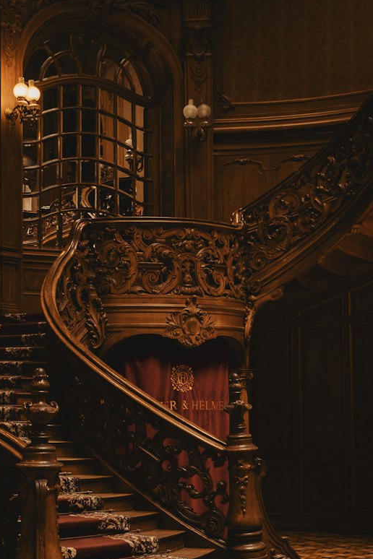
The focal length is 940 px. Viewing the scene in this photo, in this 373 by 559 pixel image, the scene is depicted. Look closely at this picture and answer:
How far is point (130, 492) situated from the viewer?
20.1 ft

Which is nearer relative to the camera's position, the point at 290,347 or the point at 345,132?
the point at 345,132

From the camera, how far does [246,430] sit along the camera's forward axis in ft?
18.8

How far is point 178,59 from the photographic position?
37.3 ft

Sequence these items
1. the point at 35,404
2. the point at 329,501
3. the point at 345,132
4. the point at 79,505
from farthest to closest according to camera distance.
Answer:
the point at 329,501
the point at 345,132
the point at 79,505
the point at 35,404

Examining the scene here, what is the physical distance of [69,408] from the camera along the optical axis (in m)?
6.62

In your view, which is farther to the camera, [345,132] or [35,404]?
[345,132]

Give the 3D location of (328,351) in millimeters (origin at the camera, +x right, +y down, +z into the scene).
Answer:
(1550, 787, 10242)

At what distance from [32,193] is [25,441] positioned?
200 inches

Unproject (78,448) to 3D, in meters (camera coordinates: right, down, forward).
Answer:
(-0.75, 1.18, 6.48)

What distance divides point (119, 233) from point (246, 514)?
338cm

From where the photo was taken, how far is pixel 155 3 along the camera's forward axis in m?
11.4

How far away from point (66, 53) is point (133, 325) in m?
4.37

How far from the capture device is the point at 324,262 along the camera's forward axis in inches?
345

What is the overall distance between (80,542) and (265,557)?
116cm

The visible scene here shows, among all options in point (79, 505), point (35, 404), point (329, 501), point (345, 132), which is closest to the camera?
point (35, 404)

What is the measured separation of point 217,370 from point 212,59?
13.5 feet

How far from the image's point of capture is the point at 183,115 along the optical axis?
10974 mm

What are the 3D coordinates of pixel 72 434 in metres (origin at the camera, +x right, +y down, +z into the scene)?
(-0.80, 1.10, 6.59)

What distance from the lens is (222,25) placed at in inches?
451

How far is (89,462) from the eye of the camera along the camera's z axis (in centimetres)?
632

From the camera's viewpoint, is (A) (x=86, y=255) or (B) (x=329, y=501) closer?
(A) (x=86, y=255)

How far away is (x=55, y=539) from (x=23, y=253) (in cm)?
612
